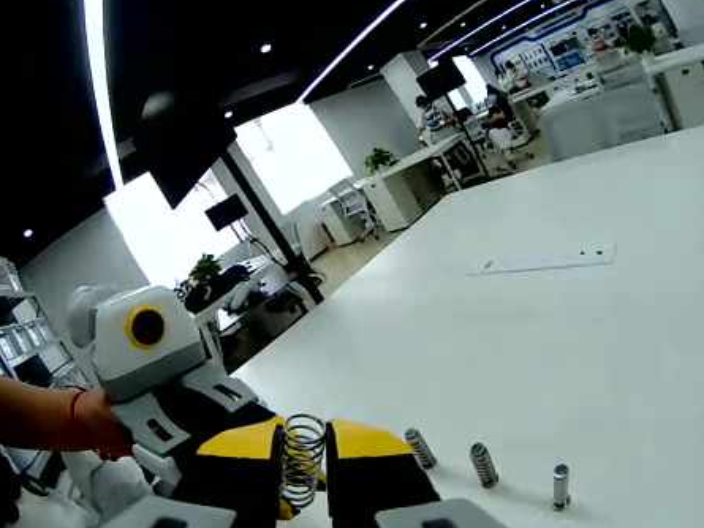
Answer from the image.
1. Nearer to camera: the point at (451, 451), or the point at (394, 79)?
point at (451, 451)
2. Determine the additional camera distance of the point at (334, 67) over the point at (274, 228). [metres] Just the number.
3.49
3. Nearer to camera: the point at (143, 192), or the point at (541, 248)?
point at (541, 248)
